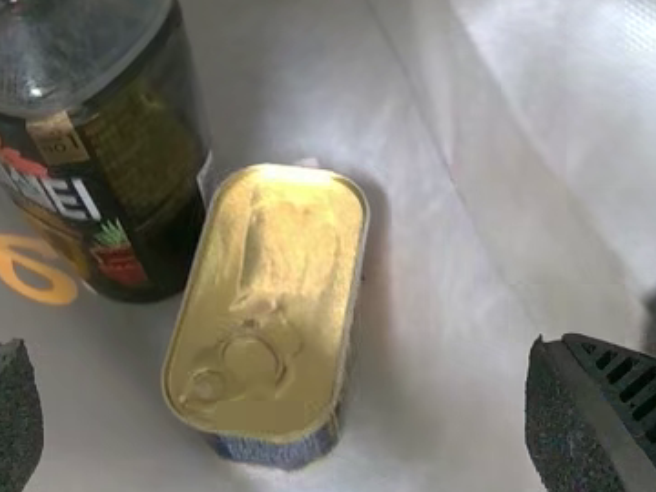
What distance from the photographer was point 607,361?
105mm

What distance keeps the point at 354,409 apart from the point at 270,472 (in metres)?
0.04

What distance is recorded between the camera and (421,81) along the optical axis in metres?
0.34

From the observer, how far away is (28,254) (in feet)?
0.93

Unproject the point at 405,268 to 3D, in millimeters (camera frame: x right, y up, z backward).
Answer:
(32, -10, -292)

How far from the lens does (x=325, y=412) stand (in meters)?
0.22

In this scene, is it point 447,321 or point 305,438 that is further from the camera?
point 447,321

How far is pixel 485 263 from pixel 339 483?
4.24 inches

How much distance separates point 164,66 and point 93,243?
2.60 inches

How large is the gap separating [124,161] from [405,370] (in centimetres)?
12.6

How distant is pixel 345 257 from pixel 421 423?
6.9 centimetres

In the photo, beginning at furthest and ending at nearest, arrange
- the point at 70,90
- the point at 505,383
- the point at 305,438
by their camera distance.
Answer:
1. the point at 505,383
2. the point at 305,438
3. the point at 70,90

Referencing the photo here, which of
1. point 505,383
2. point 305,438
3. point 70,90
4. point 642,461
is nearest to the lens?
point 642,461

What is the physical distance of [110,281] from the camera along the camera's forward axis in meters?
0.27

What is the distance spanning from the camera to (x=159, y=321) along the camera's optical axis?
11.02 inches

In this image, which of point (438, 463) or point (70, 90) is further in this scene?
point (438, 463)

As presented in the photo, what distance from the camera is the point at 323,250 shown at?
245 millimetres

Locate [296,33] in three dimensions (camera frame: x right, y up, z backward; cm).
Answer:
(-1.6, 10.4, -36.6)

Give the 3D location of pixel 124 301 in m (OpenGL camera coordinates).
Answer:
(-0.080, -0.022, -0.281)

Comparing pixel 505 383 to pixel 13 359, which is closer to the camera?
pixel 13 359

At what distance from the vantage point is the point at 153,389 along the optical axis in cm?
26.3

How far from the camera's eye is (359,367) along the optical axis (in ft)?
0.88

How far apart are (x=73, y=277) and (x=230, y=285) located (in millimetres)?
82
